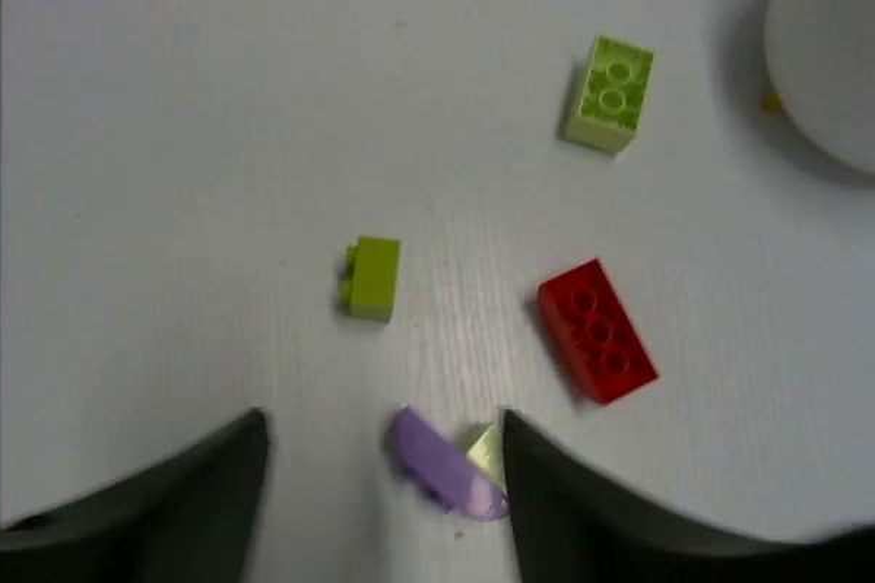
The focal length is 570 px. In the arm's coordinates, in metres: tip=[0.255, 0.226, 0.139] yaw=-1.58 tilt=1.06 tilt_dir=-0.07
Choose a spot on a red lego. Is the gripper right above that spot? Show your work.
Red lego: pixel (598, 342)
Spot straight below the gripper: (365, 438)
Offset right in the image ≈ 0.107 m
Offset up in the image ≈ 0.045 m
Image right, in the arm's axes = (cos(yaw), sin(yaw)) = (cos(-1.58), sin(-1.58)) = (-0.009, -1.000)
Image up, in the arm's axes = (-sin(yaw), cos(yaw)) = (1.000, -0.009)
Move = offset right * image right + offset up * image up = 0.107 * (-0.009, -1.000) + 0.045 * (1.000, -0.009) = (0.044, -0.107) m
Target = tip + move = (0.255, 0.226) + (0.044, -0.107) = (0.299, 0.119) m
Distance to move = sqrt(0.044^2 + (-0.107)^2) = 0.116 m
Lined up (within 0.02 m)? 0.116 >= 0.02, so no
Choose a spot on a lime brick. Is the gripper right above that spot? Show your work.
Lime brick: pixel (606, 108)
Spot straight below the gripper: (365, 438)
Offset right in the image ≈ 0.119 m
Offset up in the image ≈ 0.168 m
Image right, in the arm's axes = (cos(yaw), sin(yaw)) = (cos(-1.58), sin(-1.58)) = (-0.009, -1.000)
Image up, in the arm's axes = (-sin(yaw), cos(yaw)) = (1.000, -0.009)
Move = offset right * image right + offset up * image up = 0.119 * (-0.009, -1.000) + 0.168 * (1.000, -0.009) = (0.167, -0.121) m
Target = tip + move = (0.255, 0.226) + (0.167, -0.121) = (0.422, 0.105) m
Distance to move = sqrt(0.167^2 + (-0.121)^2) = 0.206 m
Lined up (within 0.02 m)? 0.206 >= 0.02, so no
